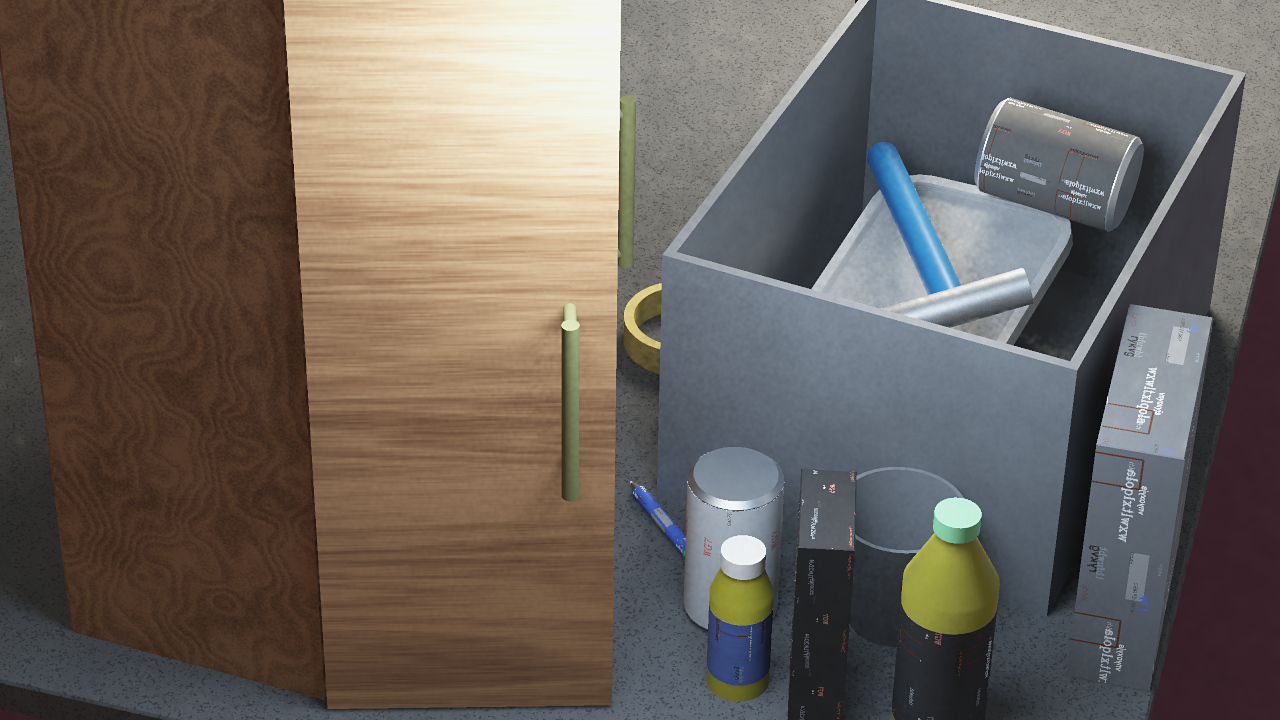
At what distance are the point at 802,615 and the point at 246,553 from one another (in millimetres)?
369

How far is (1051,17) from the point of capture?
114.28 inches

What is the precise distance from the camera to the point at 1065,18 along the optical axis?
9.520ft

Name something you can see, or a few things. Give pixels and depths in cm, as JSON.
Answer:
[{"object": "hammer", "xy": [933, 259], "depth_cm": 233.5}, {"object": "pen", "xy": [659, 516], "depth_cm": 234.0}]

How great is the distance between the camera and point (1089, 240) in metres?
2.568

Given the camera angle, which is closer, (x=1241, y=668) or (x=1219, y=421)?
(x=1219, y=421)

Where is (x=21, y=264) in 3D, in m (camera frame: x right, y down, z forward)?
(-0.493, -0.076, 2.587)

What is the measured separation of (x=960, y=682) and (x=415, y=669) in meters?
0.363

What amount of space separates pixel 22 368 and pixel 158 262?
1.650 ft

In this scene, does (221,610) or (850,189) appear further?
(850,189)

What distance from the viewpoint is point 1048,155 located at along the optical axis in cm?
240.2

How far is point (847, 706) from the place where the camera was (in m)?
2.202

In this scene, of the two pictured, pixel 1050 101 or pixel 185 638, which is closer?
pixel 185 638

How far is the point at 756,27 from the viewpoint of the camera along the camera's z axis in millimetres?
2882

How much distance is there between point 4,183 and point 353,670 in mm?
702

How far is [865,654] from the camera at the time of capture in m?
2.243

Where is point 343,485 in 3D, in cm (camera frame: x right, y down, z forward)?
(-18.9, 8.0, 206.8)

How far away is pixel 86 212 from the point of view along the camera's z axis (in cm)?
201.0
